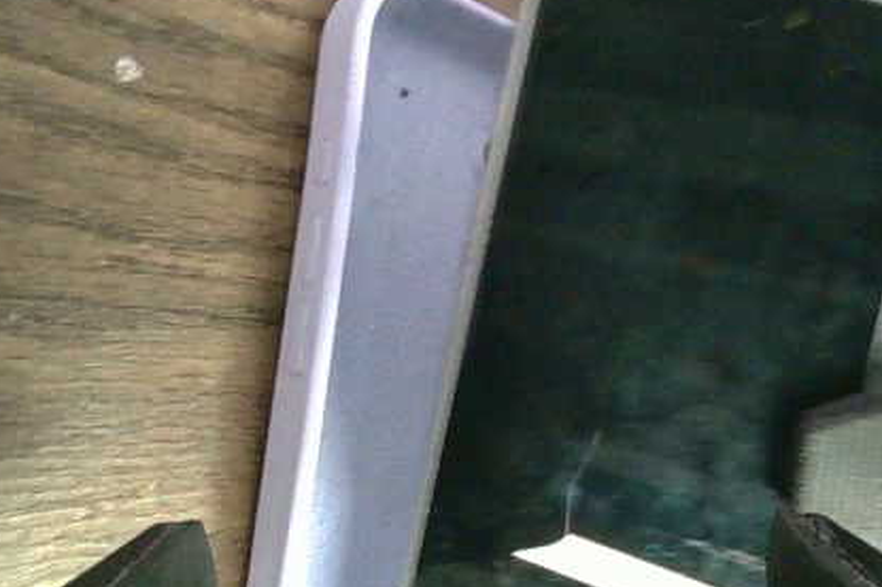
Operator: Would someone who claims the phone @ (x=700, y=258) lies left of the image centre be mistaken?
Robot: yes
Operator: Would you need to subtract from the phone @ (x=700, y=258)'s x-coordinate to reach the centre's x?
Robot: yes
